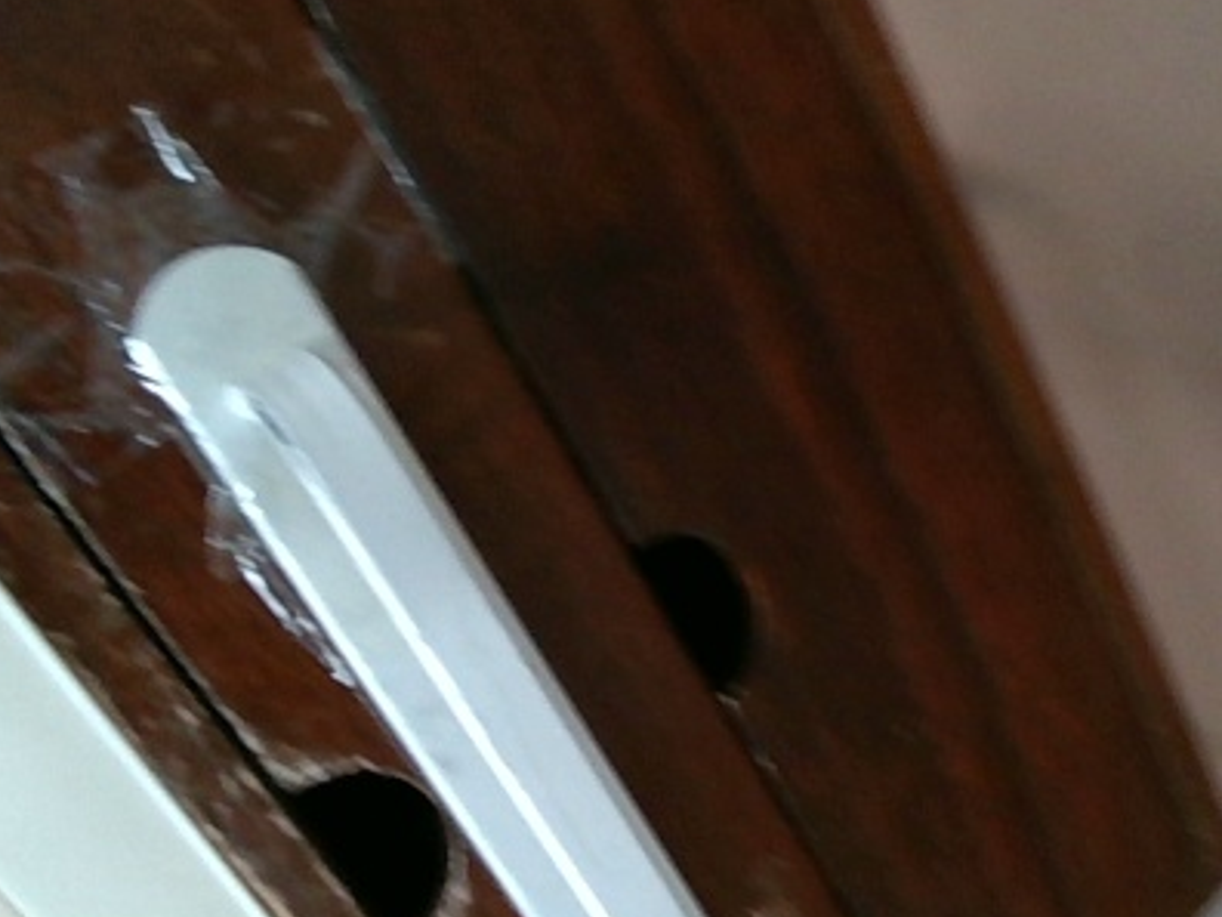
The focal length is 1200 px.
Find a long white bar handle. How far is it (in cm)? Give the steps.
Pixel: (448, 683)
Opposite edges: (392, 734), (532, 643)
Span in pixels = √((532 − 392)² + (734 − 643)²) = 167 px
True span ≈ 3.1 cm
Depth = focal length × true span / span in pixels = 1200 × 3.1 / 167 = 22.3 cm
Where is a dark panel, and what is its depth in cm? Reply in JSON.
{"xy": [834, 372], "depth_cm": 28.7}
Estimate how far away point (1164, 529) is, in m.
0.32
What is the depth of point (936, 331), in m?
0.30
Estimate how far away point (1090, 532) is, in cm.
33.8
